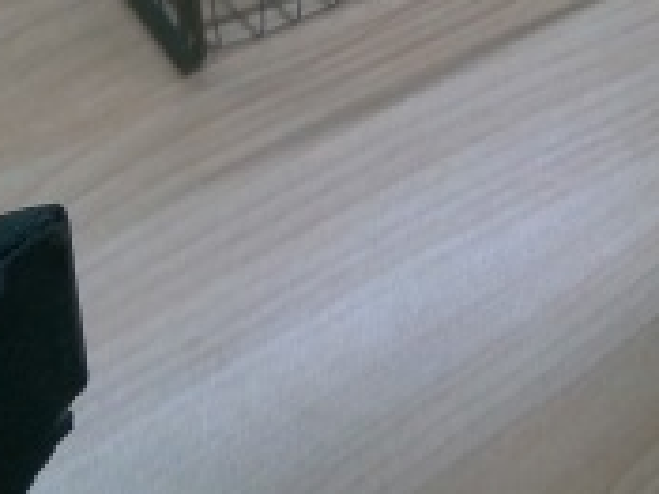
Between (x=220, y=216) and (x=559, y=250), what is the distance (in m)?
0.082

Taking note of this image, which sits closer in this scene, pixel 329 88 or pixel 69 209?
pixel 69 209

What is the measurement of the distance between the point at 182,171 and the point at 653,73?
135 mm

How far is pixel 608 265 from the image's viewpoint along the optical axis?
0.192m

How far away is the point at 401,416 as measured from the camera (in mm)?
172

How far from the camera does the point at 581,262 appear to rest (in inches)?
7.58

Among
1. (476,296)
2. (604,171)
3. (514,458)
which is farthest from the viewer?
(604,171)

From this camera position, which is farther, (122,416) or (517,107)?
(517,107)

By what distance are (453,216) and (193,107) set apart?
0.076m

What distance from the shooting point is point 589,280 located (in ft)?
0.623

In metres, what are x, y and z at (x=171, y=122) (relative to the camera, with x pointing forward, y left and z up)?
(0.217, 0.041, 0.033)

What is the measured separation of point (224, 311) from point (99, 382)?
0.098 ft

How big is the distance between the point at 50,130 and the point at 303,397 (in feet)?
0.328

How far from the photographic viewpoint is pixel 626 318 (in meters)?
0.184

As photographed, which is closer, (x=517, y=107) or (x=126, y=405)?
(x=126, y=405)

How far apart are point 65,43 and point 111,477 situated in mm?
127

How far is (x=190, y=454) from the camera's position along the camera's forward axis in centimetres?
16.9

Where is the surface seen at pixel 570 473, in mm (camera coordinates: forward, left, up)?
(165, -49, -45)

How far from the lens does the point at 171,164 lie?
209mm

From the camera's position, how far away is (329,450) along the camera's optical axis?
16.9 centimetres

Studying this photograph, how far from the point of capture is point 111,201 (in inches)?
8.00

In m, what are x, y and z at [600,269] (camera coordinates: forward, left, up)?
(0.192, -0.065, -0.005)

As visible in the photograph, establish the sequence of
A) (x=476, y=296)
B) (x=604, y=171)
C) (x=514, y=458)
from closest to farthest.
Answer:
(x=514, y=458)
(x=476, y=296)
(x=604, y=171)
